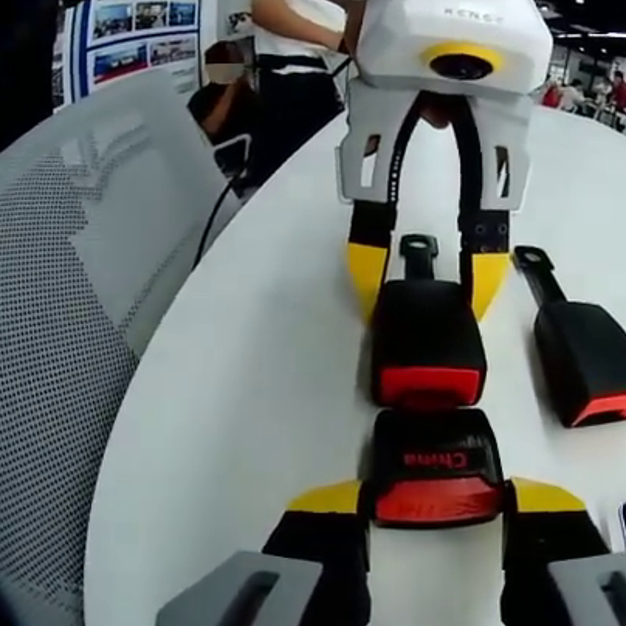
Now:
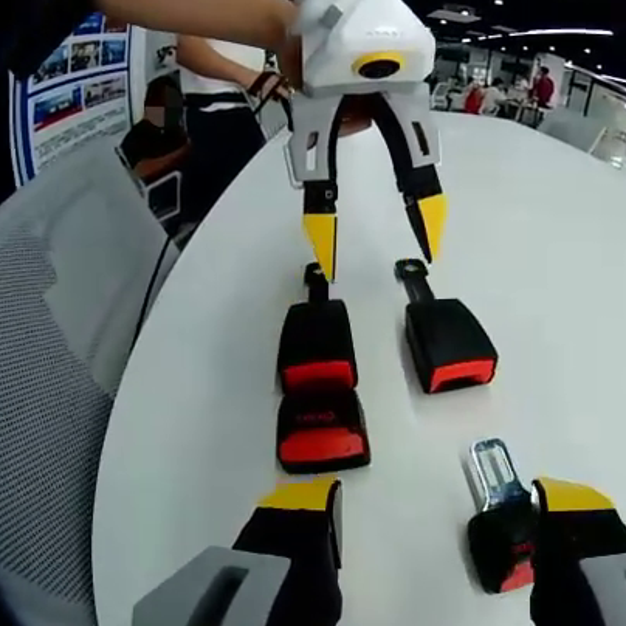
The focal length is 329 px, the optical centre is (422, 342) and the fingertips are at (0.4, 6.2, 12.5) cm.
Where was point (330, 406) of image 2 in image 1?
[459, 445]
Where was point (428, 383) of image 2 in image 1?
[572, 414]
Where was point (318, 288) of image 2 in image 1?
[418, 264]
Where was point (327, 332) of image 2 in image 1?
[446, 327]
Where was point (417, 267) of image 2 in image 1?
[539, 257]
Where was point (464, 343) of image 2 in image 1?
[619, 367]
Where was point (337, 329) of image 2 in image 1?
[459, 323]
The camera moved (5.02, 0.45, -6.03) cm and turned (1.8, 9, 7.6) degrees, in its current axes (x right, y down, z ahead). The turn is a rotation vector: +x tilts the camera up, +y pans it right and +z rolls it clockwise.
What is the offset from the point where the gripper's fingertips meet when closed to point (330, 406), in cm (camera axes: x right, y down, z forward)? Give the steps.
In image 1: (459, 445)
Lens distortion: small
Corrected for the turn = (459, 445) rotated by (-1.8, -9, -7.6) degrees = (421, 453)
Disparity in x = 421 − 330 = 91 px
Pixels from centre = 421 − 422 = -1 px
Depth = (focal length × move right − pixels from centre × move ahead) ÷ disparity = (329 × 5.02 − (-1) × (-6.03)) ÷ 91 = (1651.58 − 6.03) ÷ 91 = 1645.55 ÷ 91 = 18.1 cm
Right of the camera ≈ -5.2 cm
Down from the camera ≈ 3.6 cm
Offset = (right, down, depth) − fingertips = (-5.2, 3.6, 18.1) − (0.4, 6.2, 12.5) = (-5.6, -2.6, 5.6) cm
Is that point where the fingertips would close? no
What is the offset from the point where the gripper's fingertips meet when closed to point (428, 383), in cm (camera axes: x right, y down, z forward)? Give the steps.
In image 1: (572, 414)
Lens distortion: too large to triangulate
Estimated depth ≈ 21.2 cm
Right of the camera = (x − centre x) × depth ÷ focal length = (428 − 422) × 21.2 ÷ 329 = 0.4 cm
Down from the camera = (y − centre y) × depth ÷ focal length = (383 − 342) × 21.2 ÷ 329 = 2.6 cm
Offset = (right, down, depth) − fingertips = (0.4, 2.6, 21.2) − (0.4, 6.2, 12.5) = (0.0, -3.6, 8.7) cm
Is that point where the fingertips would close? no
